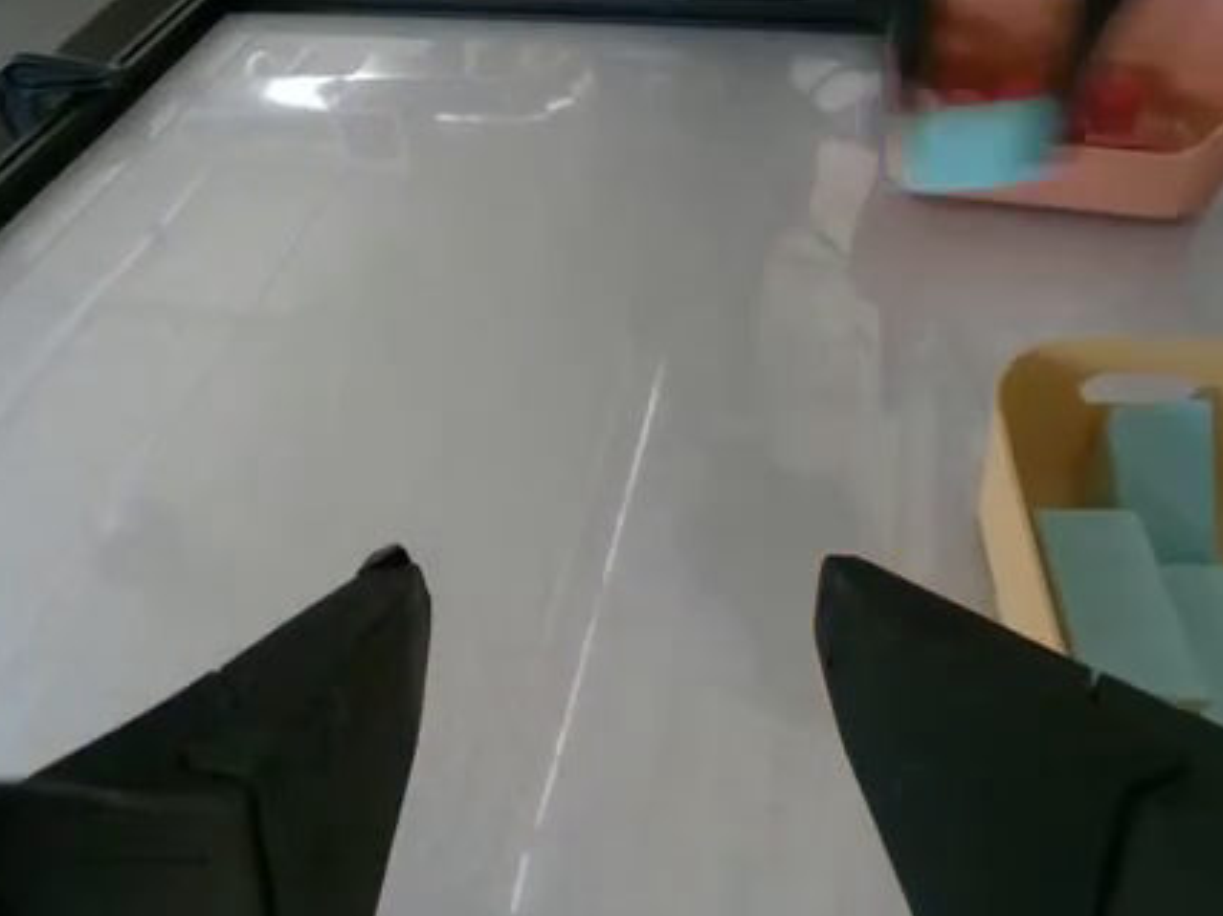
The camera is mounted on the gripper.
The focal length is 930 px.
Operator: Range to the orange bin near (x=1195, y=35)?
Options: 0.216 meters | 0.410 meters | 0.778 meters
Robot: 0.410 meters
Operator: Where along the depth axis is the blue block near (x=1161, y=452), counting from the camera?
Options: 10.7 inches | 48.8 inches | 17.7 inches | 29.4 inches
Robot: 10.7 inches
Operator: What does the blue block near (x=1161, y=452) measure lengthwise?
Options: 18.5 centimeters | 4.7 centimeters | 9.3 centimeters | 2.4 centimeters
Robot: 4.7 centimeters
